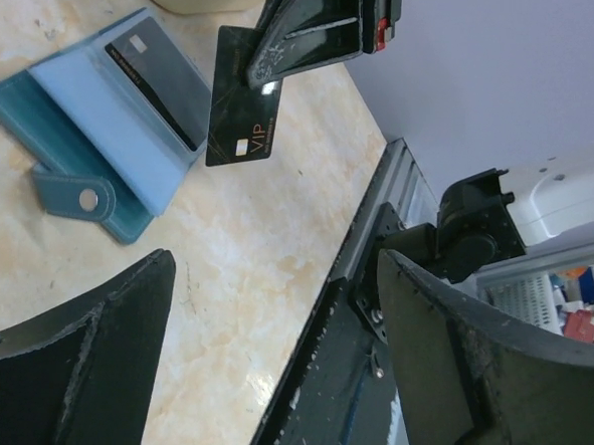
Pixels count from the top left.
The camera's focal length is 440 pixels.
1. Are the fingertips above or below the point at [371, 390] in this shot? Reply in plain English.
The fingertips appear above the point at [371, 390] in the shot.
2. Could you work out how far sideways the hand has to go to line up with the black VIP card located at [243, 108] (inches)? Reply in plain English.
I need to move sideways to line up with the black VIP card located at [243, 108], and the move is 0.7in to the left.
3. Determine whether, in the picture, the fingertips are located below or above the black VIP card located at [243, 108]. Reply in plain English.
In the picture, the fingertips are below the black VIP card located at [243, 108].
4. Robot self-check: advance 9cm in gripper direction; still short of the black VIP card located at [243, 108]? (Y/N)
Y.
